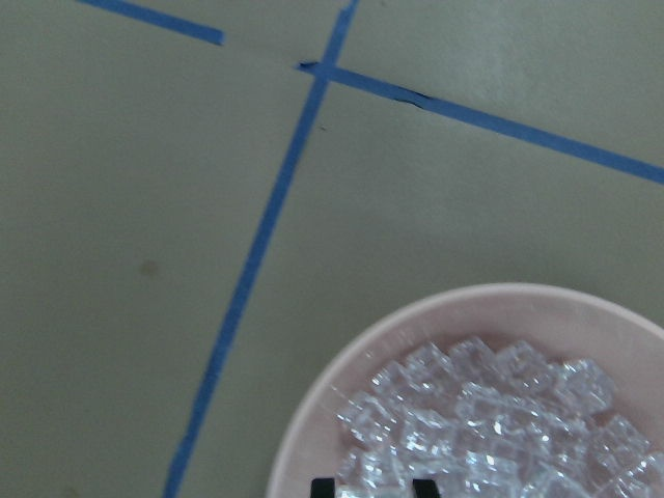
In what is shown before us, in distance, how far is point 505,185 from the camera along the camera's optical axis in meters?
0.298

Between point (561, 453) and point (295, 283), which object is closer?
point (561, 453)

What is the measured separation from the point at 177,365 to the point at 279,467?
12.9 centimetres

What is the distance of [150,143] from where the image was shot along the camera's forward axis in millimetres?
311

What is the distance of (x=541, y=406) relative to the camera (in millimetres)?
241

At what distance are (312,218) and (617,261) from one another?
0.611 feet

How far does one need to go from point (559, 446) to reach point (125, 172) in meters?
0.294

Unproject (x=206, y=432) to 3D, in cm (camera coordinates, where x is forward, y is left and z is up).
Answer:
(28.2, 7.4, -10.9)

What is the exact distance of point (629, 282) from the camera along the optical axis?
28.6cm

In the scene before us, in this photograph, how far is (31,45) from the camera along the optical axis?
32.5 centimetres

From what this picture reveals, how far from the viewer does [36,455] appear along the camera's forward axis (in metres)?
0.283

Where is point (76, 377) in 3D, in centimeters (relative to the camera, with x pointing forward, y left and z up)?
(29.0, 15.5, -7.8)

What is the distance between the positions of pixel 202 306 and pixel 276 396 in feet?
0.231

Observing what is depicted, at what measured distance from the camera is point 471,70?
1.017 ft

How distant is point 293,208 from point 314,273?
0.043 meters

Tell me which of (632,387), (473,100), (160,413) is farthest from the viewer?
(473,100)

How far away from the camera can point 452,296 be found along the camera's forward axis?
0.641 feet

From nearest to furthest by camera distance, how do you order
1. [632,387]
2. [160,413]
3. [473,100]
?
[632,387] → [160,413] → [473,100]

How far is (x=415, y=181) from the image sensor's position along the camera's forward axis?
0.300 m

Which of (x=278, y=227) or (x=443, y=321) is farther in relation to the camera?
(x=278, y=227)

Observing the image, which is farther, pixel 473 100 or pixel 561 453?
pixel 473 100

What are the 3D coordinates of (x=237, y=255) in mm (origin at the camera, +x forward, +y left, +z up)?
(298, 60, -5)

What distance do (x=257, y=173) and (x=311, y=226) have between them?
0.049 m
